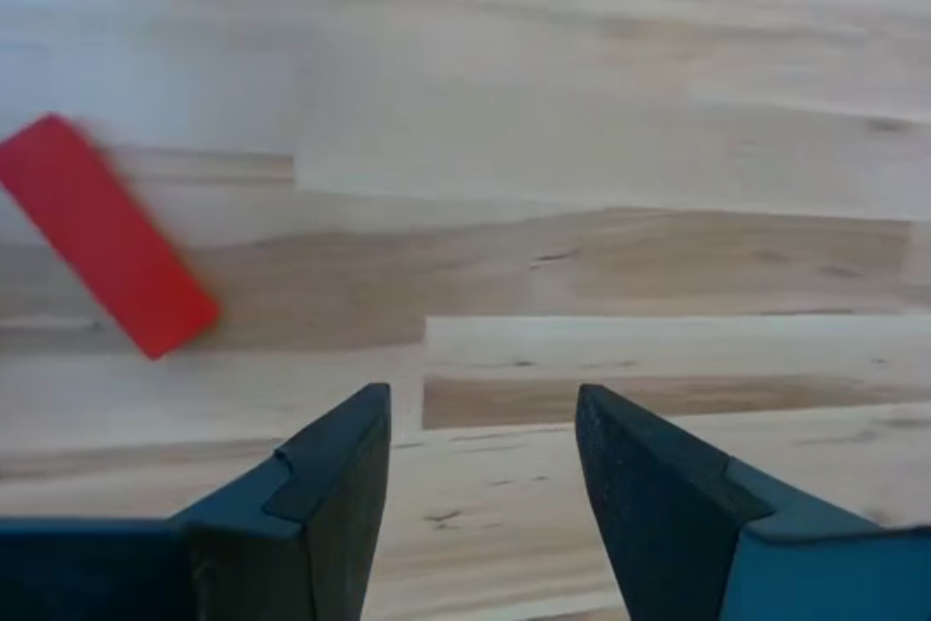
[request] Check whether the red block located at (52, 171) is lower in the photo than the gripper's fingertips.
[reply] No.
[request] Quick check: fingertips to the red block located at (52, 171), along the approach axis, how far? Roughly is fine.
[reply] 7 centimeters.
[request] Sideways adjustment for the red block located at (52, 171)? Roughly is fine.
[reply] I'd say 12 centimeters left.
